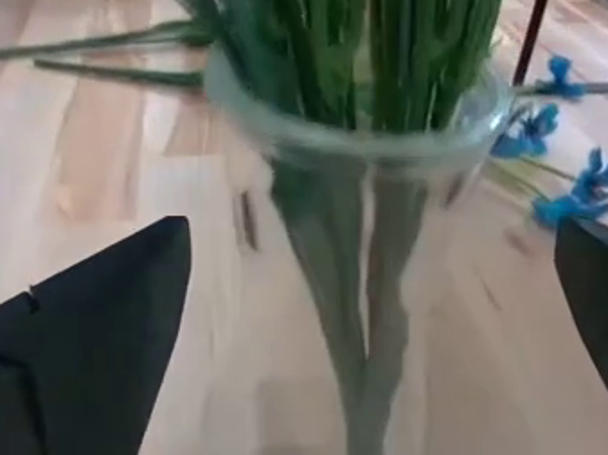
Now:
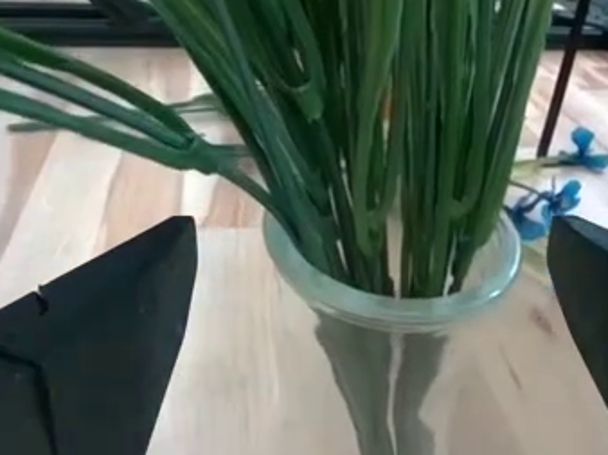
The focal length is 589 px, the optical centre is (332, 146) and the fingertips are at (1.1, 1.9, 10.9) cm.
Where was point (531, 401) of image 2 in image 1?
[511, 324]
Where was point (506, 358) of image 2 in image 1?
[481, 280]
